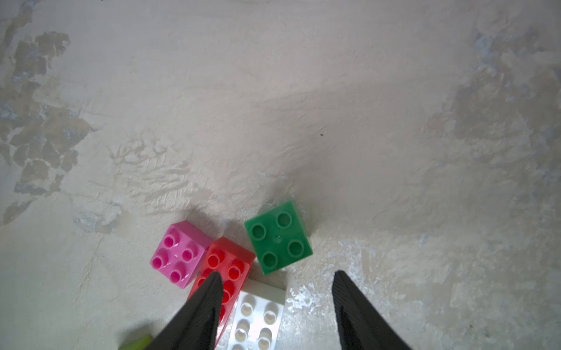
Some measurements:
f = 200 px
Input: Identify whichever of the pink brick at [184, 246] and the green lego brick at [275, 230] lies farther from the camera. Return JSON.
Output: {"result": "pink brick"}
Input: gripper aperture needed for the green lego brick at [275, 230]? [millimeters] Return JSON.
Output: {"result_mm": 32}
